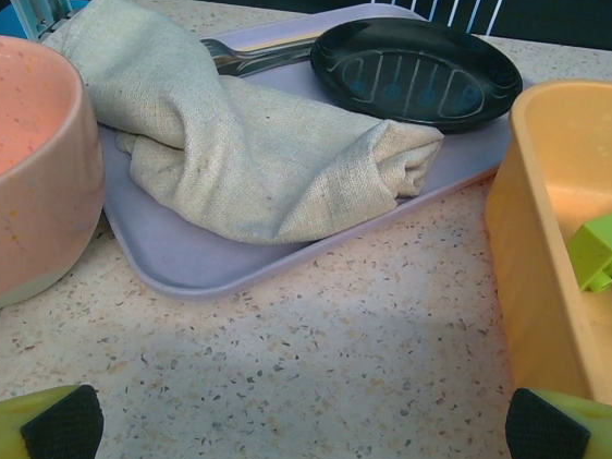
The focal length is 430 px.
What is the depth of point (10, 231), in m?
0.145
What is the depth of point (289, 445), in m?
0.157
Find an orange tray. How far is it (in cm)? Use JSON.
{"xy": [572, 168], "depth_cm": 23.7}
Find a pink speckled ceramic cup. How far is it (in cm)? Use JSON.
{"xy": [20, 104], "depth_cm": 18.8}
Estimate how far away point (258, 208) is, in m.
0.204
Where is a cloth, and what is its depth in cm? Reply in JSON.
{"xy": [257, 164], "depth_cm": 22.2}
